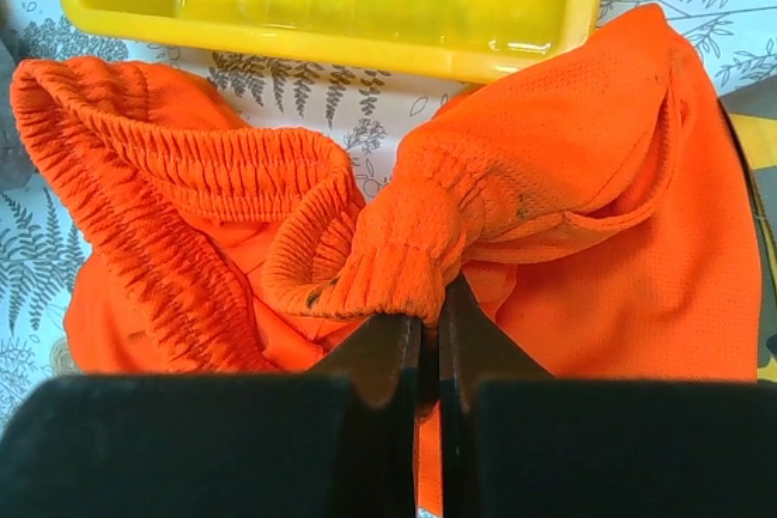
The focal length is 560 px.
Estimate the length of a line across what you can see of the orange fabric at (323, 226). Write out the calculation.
Real size ~ 24.7 cm
Edges: (93, 246), (745, 190)
Size in the image = sqrt((745 - 93)**2 + (246 - 190)**2) = 654 px
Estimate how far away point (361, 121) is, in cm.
29.0
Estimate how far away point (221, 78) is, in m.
0.311
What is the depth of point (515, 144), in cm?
15.3
